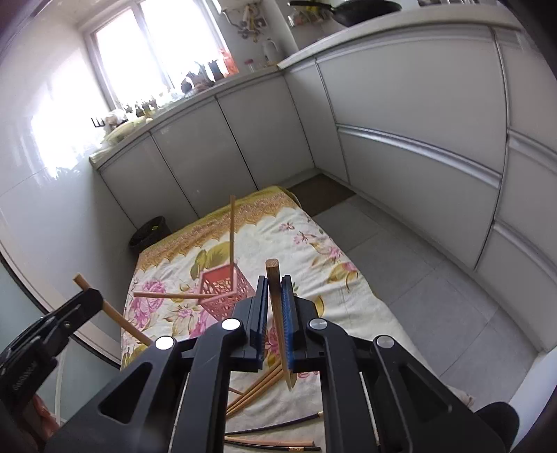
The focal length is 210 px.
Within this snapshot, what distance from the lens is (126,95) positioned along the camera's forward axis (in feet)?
3.94

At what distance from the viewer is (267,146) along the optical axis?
119.0cm

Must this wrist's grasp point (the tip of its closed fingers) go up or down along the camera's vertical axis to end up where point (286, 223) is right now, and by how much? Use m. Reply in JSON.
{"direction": "up", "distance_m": 0.056}

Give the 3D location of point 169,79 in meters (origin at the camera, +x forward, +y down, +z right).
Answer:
(1.269, -1.233, -0.857)

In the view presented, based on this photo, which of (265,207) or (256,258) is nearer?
(256,258)

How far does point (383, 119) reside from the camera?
56.1 cm

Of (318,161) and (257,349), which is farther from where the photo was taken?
(318,161)

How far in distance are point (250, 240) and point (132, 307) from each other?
1.375 ft

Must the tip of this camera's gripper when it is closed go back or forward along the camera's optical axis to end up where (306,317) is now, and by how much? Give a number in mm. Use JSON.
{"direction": "back", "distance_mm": 43}

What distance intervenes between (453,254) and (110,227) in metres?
1.49

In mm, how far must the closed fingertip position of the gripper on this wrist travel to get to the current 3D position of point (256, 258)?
385

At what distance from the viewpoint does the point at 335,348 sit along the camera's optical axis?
0.06m

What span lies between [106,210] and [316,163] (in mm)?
1286

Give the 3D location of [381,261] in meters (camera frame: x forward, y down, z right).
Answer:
(0.731, 0.114, 0.398)

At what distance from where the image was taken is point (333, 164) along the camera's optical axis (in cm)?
109.3

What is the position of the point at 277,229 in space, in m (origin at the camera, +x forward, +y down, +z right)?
(0.567, -0.003, 0.006)

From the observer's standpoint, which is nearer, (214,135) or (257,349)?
(257,349)

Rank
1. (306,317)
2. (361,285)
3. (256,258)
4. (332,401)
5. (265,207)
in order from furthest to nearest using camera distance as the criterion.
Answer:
(265,207), (256,258), (361,285), (306,317), (332,401)

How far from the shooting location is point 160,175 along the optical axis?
1.06 metres

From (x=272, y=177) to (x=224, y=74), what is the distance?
96.9cm

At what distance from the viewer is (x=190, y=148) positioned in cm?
105.3

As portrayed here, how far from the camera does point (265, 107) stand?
1.06 metres

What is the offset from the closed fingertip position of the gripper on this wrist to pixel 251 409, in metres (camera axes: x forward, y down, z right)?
(0.108, 0.231, -0.036)

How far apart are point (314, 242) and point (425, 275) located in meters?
0.47

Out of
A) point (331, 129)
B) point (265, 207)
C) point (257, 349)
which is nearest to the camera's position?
point (257, 349)

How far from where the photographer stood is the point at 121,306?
2.369 ft

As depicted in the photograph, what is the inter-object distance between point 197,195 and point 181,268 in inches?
28.33
